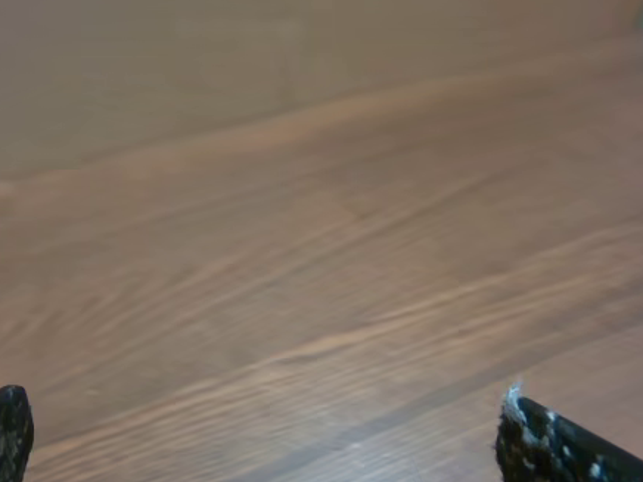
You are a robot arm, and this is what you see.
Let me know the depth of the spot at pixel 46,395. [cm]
31.5 cm

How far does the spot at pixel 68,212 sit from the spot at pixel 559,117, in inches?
23.8 in

